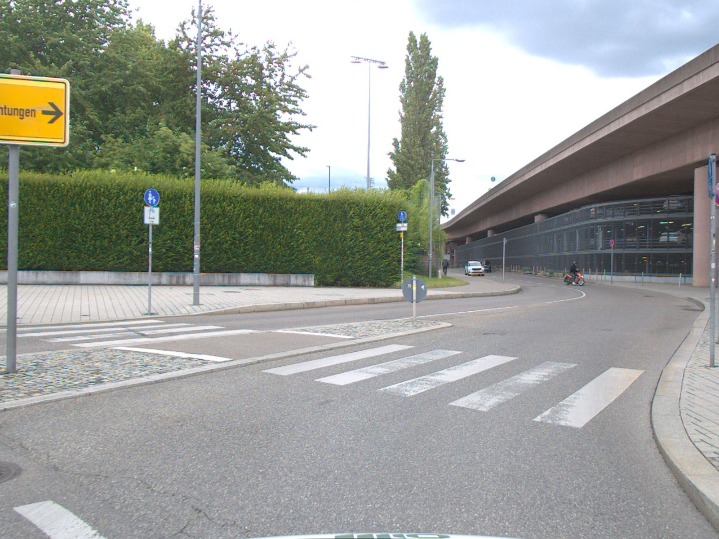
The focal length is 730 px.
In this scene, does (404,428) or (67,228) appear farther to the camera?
(67,228)

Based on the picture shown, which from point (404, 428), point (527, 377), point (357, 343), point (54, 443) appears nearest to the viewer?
point (54, 443)

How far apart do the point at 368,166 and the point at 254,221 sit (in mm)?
33975

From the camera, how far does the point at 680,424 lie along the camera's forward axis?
6.87m

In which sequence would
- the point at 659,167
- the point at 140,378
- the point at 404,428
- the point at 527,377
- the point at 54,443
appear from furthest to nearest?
the point at 659,167, the point at 527,377, the point at 140,378, the point at 404,428, the point at 54,443

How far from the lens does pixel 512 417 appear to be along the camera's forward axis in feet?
23.7

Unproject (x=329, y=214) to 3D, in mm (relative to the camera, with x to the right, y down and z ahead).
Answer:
(-1285, -2207, 30645)

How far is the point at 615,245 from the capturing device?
6133cm

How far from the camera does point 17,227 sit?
26.2m

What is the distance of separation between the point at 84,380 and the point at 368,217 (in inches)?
909

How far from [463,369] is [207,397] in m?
3.96

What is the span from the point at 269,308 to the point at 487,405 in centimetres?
1317

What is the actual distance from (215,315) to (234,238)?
1096 centimetres

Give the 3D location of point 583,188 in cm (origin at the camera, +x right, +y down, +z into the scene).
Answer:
(2250, -773, 7320)

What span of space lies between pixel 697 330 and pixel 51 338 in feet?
43.6

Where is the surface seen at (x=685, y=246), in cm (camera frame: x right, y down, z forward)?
(2490, -165, 5567)

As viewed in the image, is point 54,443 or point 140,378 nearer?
point 54,443

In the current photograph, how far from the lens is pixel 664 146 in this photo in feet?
173

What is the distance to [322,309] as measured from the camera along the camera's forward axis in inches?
838

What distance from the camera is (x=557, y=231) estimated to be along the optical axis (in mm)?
78413

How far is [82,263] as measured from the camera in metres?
27.1

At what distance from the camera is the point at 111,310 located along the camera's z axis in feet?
60.4
